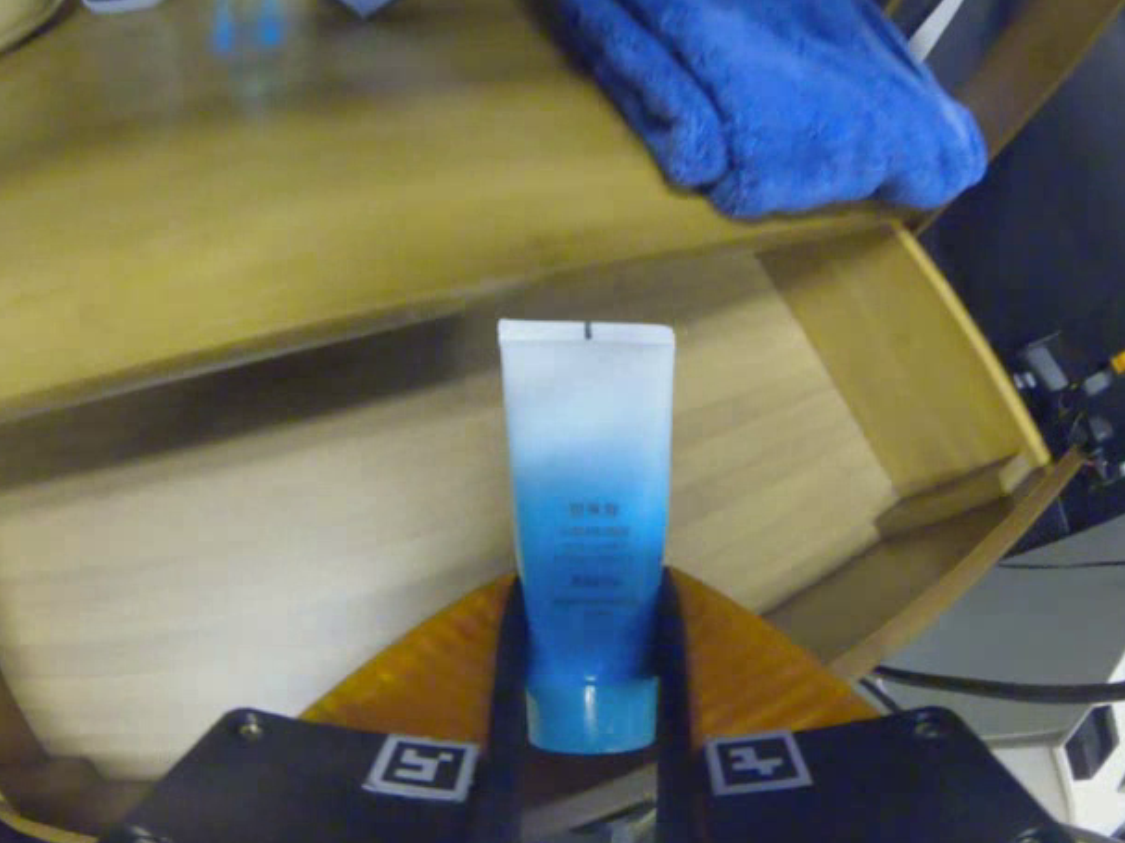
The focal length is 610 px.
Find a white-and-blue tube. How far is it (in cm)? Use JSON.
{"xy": [586, 482], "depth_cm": 12.1}
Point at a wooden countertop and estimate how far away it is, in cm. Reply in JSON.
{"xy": [176, 204], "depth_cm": 15.5}
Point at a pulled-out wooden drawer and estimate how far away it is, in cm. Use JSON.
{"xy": [214, 556], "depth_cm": 20.6}
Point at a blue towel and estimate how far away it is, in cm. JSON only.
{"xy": [766, 78], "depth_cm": 18.6}
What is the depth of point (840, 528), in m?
0.297
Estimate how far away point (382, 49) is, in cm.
22.7
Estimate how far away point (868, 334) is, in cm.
31.2
